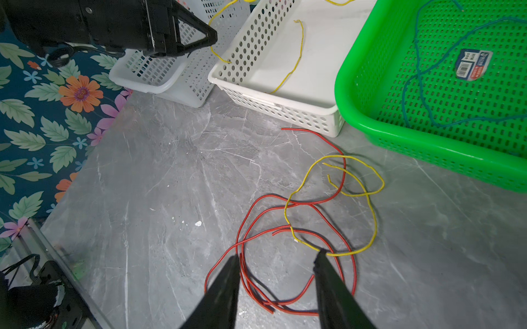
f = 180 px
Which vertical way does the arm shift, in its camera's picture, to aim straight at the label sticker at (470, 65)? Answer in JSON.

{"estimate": "up"}

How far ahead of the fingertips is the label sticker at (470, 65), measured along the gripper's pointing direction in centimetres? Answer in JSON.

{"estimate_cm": 22.8}

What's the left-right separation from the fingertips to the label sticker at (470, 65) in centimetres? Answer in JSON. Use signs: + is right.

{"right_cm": 27.8}

